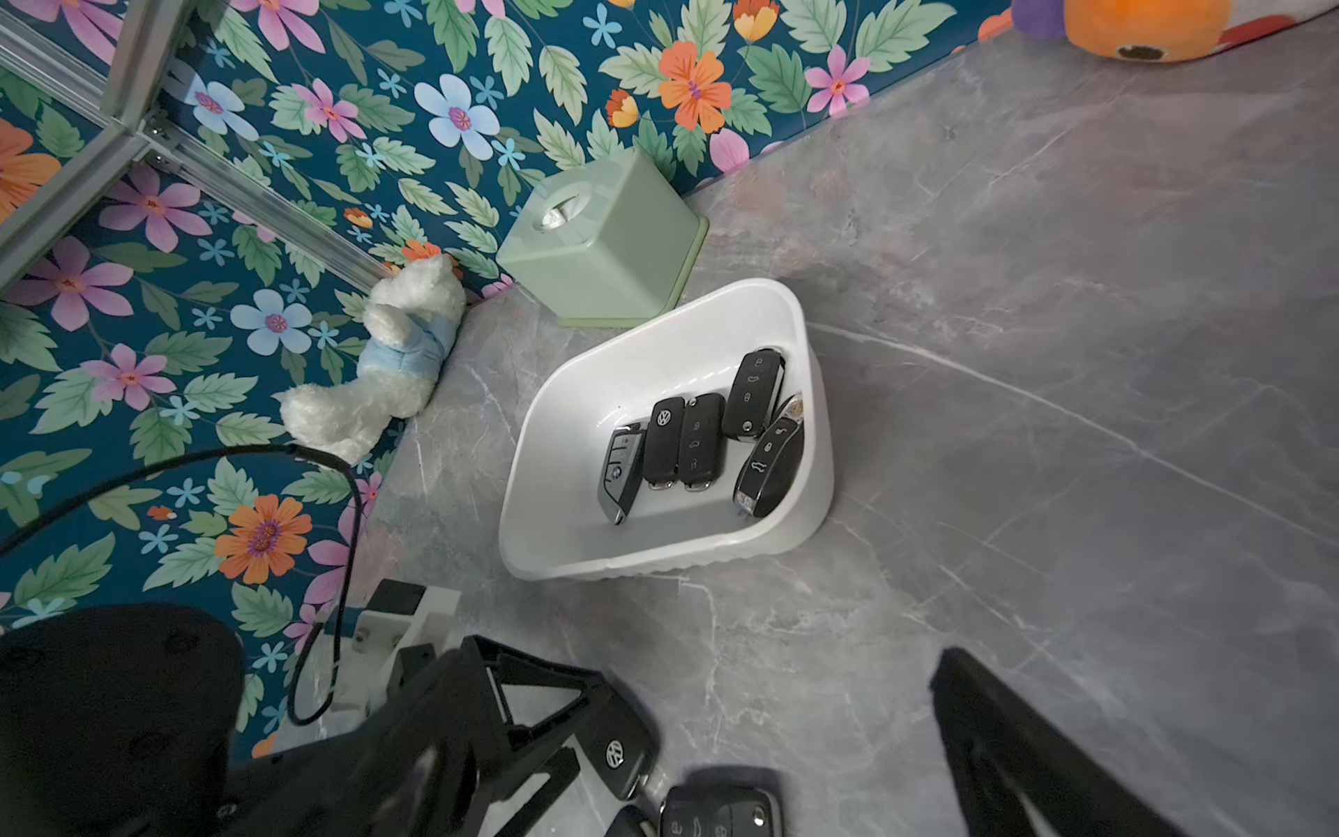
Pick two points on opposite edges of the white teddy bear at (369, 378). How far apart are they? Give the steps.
Real size ≈ 28.0 cm
Edge pixels: (309, 446), (458, 281)
Apparent size = √((458 − 309)² + (446 − 281)²) = 222 px
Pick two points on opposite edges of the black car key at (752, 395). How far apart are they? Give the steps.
Real size ≈ 6.5 cm
Edge pixels: (739, 438), (768, 348)
Apparent size = √((768 − 739)² + (438 − 348)²) = 95 px
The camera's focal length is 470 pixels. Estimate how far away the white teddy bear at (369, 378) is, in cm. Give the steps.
Distance = focal length × real size / apparent size = 470 × 28.0 / 222 = 59.3 cm
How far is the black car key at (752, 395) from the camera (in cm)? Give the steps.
Distance = focal length × real size / apparent size = 470 × 6.5 / 95 = 32.2 cm
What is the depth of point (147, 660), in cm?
11.5
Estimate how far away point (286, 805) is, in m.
0.062
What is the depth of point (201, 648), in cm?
12.2
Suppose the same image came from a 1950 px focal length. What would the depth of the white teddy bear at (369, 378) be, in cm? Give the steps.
Distance = focal length × real size / apparent size = 1950 × 28.0 / 222 = 245.9 cm
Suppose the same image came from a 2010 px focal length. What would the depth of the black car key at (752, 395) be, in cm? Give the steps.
Distance = focal length × real size / apparent size = 2010 × 6.5 / 95 = 137.5 cm
